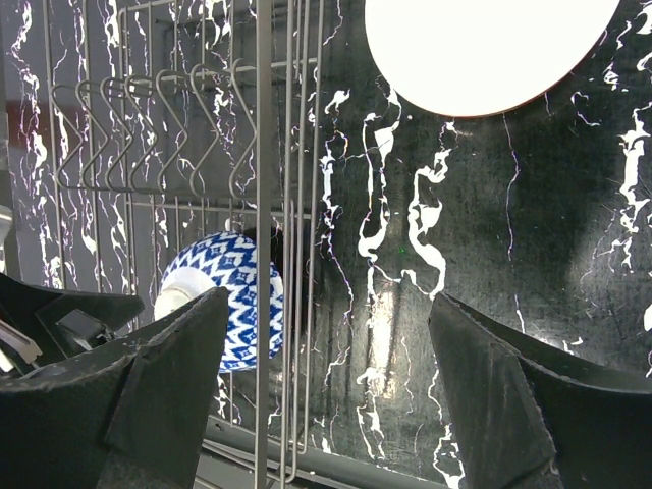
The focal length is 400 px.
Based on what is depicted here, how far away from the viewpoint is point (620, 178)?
0.221 metres

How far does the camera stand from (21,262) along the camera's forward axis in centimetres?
53.2

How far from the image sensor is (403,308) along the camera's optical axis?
0.290m

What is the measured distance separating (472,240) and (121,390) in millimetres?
232

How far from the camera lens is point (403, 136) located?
0.900ft

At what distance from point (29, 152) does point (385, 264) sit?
47.9 centimetres

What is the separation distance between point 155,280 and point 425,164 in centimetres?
29.6

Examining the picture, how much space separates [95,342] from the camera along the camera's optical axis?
24.8cm

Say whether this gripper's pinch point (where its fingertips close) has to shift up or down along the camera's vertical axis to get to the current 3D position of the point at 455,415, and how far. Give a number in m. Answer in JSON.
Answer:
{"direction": "down", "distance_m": 0.030}

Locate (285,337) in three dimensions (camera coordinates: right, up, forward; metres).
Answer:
(-0.034, -0.069, 0.309)

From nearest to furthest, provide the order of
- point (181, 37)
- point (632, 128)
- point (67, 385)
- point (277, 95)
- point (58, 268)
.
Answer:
point (67, 385), point (632, 128), point (277, 95), point (181, 37), point (58, 268)

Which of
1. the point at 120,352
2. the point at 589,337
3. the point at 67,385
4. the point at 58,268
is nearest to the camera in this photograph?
the point at 67,385

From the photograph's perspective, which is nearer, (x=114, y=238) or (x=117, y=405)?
(x=117, y=405)

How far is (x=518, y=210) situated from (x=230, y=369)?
23.0 cm

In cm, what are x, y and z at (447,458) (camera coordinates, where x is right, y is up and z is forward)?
(8.6, -15.4, 28.9)

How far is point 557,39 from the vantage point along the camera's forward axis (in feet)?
0.575

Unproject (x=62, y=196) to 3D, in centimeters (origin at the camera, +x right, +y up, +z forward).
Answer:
(-31.8, 6.3, 47.0)

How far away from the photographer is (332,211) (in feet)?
1.007

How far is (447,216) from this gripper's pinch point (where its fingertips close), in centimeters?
14.9

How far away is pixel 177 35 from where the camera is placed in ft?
1.168

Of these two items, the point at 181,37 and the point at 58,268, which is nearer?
the point at 181,37

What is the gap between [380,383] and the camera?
307mm

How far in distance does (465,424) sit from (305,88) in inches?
10.25

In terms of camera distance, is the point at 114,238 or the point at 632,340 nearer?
the point at 632,340

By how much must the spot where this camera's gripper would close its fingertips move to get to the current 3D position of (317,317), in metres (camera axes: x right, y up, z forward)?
(-0.009, -0.036, 0.176)

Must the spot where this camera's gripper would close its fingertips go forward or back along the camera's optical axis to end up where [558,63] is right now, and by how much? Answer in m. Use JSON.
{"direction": "forward", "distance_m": 0.026}

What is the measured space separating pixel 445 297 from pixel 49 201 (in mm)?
526
